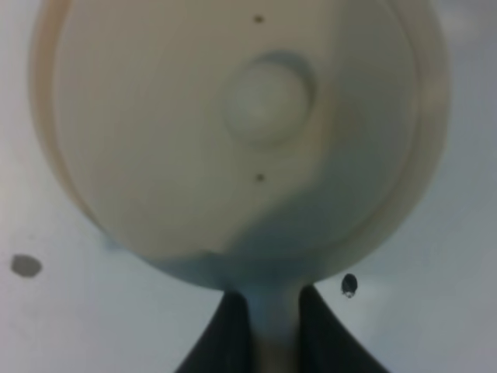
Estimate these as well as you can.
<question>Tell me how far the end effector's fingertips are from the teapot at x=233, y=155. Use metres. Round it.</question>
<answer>0.05</answer>
